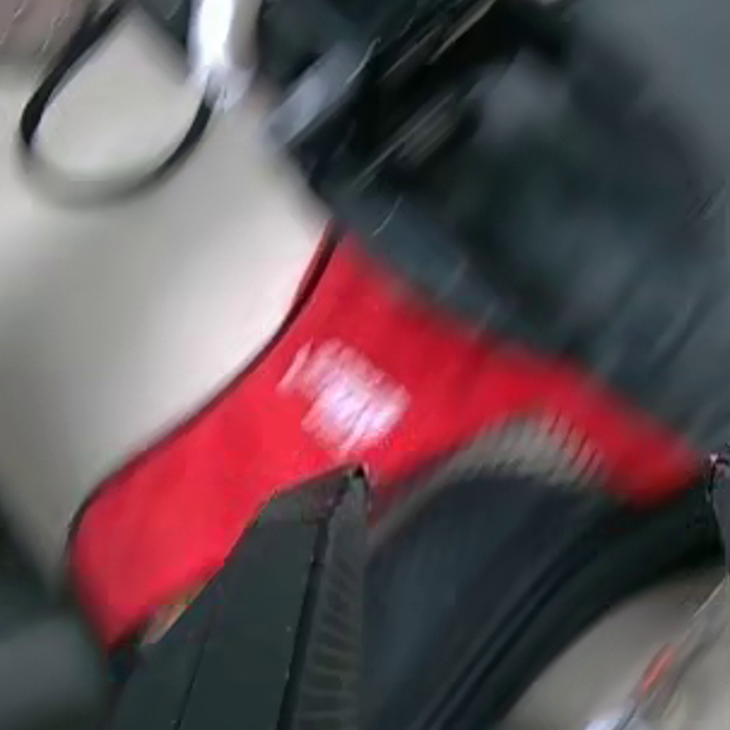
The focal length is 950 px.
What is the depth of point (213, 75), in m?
0.250
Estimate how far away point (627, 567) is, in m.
0.212
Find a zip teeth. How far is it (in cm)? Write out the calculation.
Position in the image: (543, 449)
Opposite edges: (401, 494), (587, 443)
Apparent size = sqrt((587 - 401)^2 + (494 - 443)^2) = 193 px
Real size: about 4.6 cm
Depth = focal length * real size / apparent size = 950 * 4.6 / 193 = 22.6 cm
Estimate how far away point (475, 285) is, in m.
0.236
